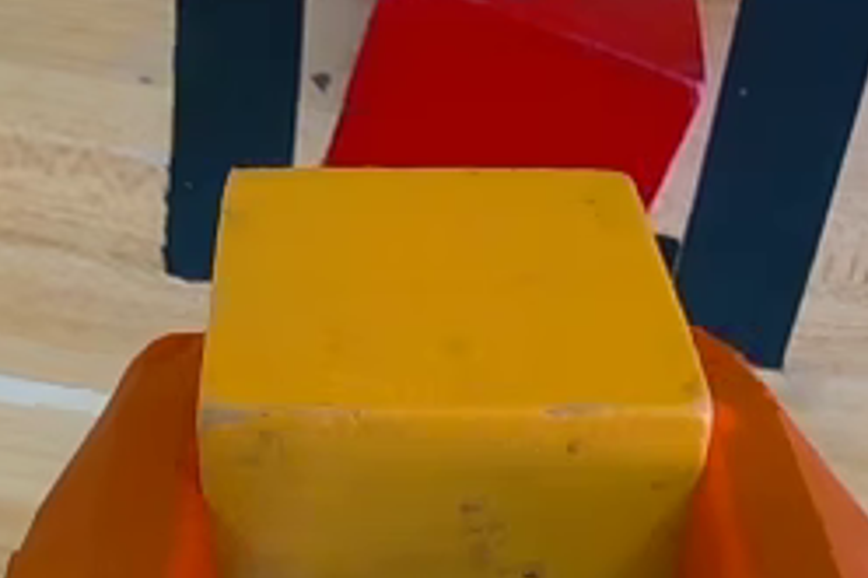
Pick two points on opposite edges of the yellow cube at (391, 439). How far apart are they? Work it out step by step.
True size: about 4.2 cm
Edges: (201, 439), (705, 439)
Size in pixels = 705 - 201 = 504 px
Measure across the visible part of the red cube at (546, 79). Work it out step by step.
True size: about 3.8 cm
Edges: (373, 23), (686, 124)
Size in pixels = sqrt((686 - 373)^2 + (124 - 23)^2) = 329 px
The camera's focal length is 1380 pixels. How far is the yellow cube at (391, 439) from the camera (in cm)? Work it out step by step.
Depth = focal length * true size / size in pixels = 1380 * 4.2 / 504 = 11.5 cm
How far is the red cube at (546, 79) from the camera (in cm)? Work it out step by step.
Depth = focal length * true size / size in pixels = 1380 * 3.8 / 329 = 15.9 cm
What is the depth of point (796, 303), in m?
0.214
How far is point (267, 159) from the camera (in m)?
0.217
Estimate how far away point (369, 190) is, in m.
0.134
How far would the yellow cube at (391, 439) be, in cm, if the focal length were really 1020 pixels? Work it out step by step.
Depth = focal length * true size / size in pixels = 1020 * 4.2 / 504 = 8.5 cm
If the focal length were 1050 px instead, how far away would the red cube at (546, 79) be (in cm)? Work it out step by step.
Depth = focal length * true size / size in pixels = 1050 * 3.8 / 329 = 12.1 cm
